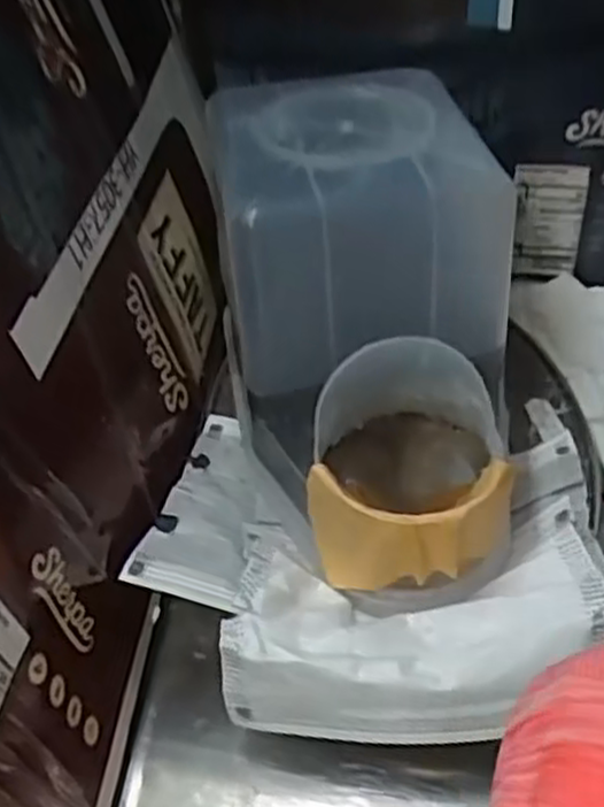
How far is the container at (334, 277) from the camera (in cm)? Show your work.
Edges: (302, 80), (302, 515)
Physical size ≈ 23.1 cm
Size in the image = 515 − 80 = 435 px
Focal length ≈ 880 px
Distance = focal length × physical size ÷ size in the image = 880 × 23.1 ÷ 435 = 46.7 cm
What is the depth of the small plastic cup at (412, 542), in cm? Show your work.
Edges: (410, 335), (410, 612)
Physical size ≈ 12.6 cm
Size in the image = 612 − 335 = 277 px
Distance = focal length × physical size ÷ size in the image = 880 × 12.6 ÷ 277 = 40.0 cm
